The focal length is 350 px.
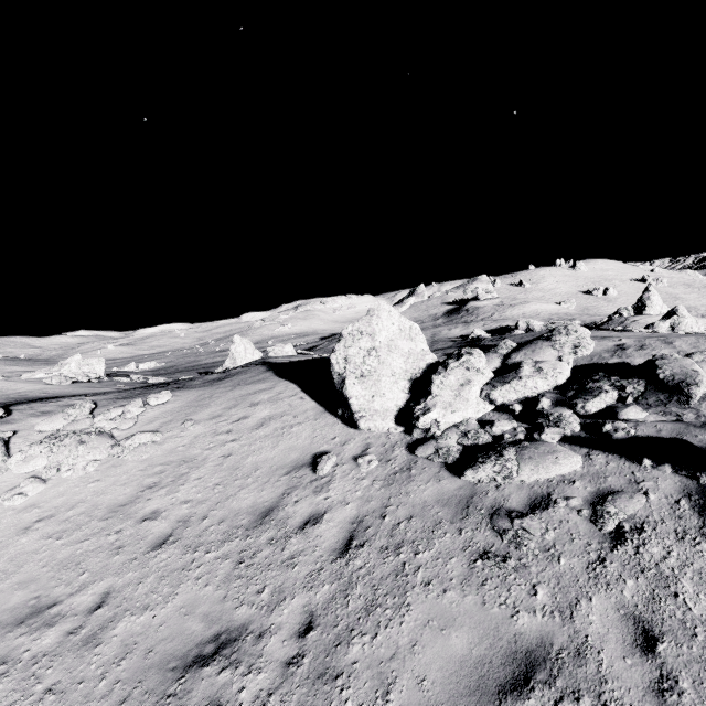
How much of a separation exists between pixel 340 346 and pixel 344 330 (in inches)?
22.9

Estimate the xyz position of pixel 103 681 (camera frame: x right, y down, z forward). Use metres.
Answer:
(-3.62, 4.75, 5.11)

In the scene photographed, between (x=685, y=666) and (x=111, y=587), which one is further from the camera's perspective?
(x=111, y=587)

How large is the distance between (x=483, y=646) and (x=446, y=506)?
2285 millimetres

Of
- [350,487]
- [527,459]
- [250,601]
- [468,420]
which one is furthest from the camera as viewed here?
[468,420]

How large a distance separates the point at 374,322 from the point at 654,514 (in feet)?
25.1

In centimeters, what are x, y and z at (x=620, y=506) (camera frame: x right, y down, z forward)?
(400, 230, 528)

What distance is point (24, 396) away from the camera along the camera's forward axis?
21109 millimetres

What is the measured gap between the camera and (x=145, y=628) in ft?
18.8

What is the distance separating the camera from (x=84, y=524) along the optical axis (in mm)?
8445

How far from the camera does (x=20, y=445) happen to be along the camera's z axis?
12.3 meters

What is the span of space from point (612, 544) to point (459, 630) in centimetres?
242

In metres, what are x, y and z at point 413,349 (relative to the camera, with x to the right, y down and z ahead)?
(1.84, -0.12, 10.80)

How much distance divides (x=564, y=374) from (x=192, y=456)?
10.4 metres

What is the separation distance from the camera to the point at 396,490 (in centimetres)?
721

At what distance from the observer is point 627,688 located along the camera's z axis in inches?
140

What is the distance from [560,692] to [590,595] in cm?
118

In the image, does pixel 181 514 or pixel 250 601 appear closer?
pixel 250 601

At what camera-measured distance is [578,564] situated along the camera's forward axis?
4746 mm

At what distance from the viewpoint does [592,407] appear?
732cm

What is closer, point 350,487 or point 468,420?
point 350,487

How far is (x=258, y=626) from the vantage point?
17.4 feet

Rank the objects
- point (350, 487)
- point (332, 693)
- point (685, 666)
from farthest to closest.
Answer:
1. point (350, 487)
2. point (332, 693)
3. point (685, 666)
